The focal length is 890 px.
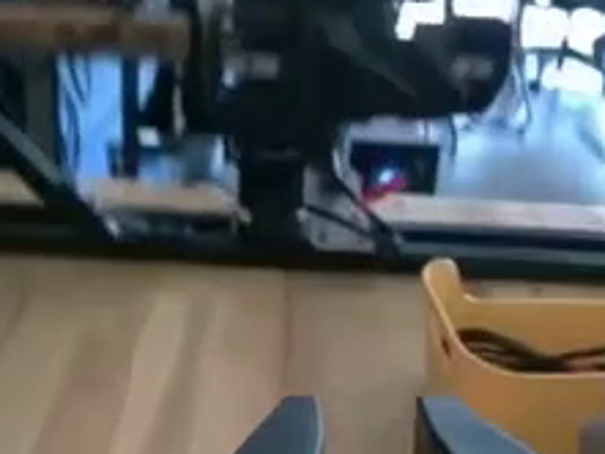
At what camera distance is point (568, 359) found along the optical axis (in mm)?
589

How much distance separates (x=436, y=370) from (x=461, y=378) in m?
0.06

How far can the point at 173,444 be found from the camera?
0.50m

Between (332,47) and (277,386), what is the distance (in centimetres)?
21.3

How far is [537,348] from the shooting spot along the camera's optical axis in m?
0.59

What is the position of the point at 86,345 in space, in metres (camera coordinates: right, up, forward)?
(-0.146, -0.081, 0.598)

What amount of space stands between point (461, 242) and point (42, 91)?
1385 mm

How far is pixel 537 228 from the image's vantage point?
2.674 ft

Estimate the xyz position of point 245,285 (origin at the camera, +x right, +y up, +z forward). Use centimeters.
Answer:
(-4.5, -4.7, 69.8)

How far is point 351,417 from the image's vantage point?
540 millimetres

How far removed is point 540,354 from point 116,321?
11.54 inches

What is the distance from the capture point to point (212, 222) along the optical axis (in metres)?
0.75

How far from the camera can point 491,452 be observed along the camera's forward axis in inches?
3.45

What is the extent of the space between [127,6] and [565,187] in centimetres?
212.8

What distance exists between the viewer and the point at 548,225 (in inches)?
32.42

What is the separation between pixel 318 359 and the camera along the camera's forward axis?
0.60 metres

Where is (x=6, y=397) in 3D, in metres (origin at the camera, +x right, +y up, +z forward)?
(-0.179, -0.104, 0.534)
